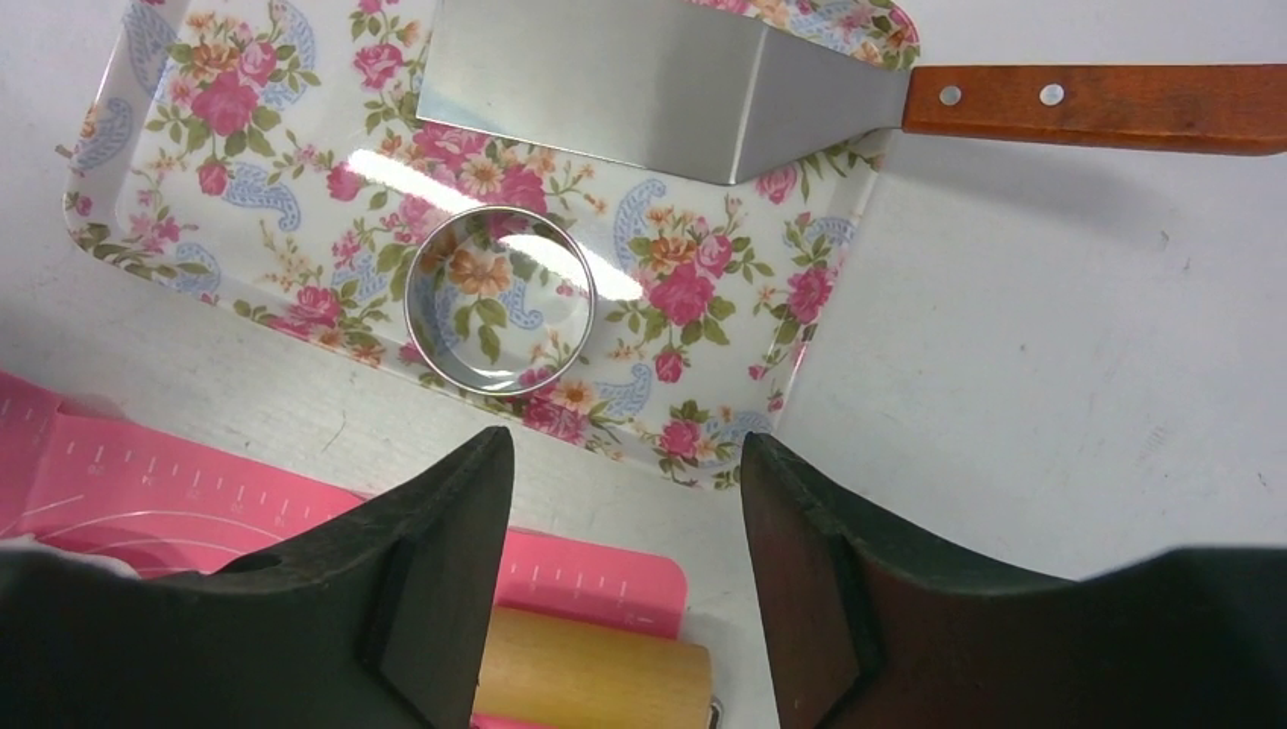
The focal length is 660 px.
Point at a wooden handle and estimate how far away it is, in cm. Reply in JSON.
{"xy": [1208, 110], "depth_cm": 19.7}
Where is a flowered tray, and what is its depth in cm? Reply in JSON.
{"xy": [252, 145], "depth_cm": 26.8}
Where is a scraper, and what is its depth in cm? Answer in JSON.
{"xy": [659, 84], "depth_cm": 27.3}
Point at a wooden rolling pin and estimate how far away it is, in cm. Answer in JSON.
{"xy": [574, 675], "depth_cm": 24.7}
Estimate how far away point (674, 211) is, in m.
0.276
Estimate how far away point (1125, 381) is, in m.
0.291
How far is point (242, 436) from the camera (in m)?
0.277
